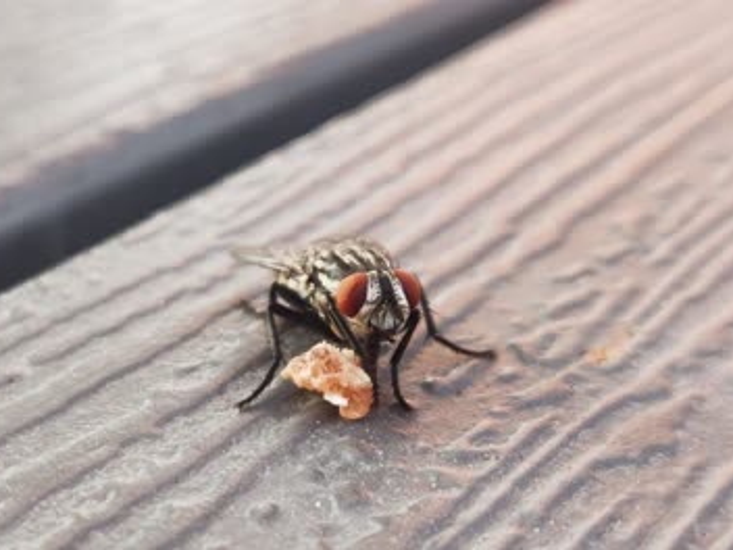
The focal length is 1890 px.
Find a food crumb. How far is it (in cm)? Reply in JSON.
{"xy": [334, 378], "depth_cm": 7.0}
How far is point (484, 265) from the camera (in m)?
0.078
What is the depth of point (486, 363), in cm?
7.2
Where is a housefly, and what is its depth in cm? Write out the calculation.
Location: (346, 303)
Opposite edges: (234, 253), (494, 355)
Apparent size = √((494 − 234)² + (355 − 253)²) = 279 px
Actual size ≈ 1.1 cm
Depth = focal length × actual size ÷ apparent size = 1890 × 1.1 ÷ 279 = 7.5 cm
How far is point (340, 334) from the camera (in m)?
0.078
